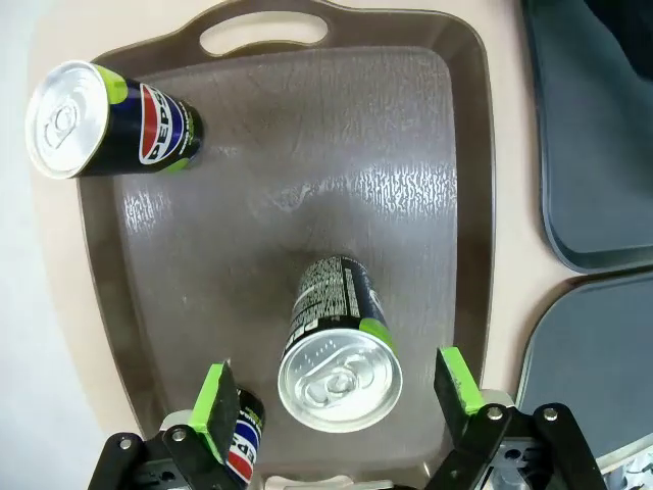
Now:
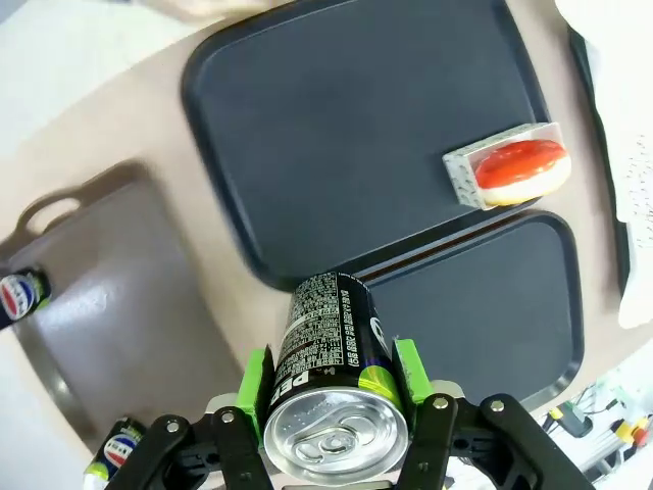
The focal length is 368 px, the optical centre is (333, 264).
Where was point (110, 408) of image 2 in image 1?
[208, 367]
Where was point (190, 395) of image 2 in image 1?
hidden
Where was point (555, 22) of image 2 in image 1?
out of view
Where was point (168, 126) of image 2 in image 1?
[493, 13]
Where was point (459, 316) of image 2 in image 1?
[650, 342]
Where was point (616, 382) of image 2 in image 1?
out of view
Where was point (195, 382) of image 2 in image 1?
hidden
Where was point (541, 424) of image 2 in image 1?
hidden
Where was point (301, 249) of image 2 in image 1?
[585, 223]
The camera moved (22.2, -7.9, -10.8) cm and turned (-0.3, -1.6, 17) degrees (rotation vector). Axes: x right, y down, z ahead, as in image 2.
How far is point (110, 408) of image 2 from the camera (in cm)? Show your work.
Match in image 1: (208, 367)
Lens distortion: too large to triangulate
Depth by eye ≈ 38.9 cm
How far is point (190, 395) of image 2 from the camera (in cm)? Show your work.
Match in image 1: hidden, so can't triangulate
Depth by eye ≈ 38.7 cm
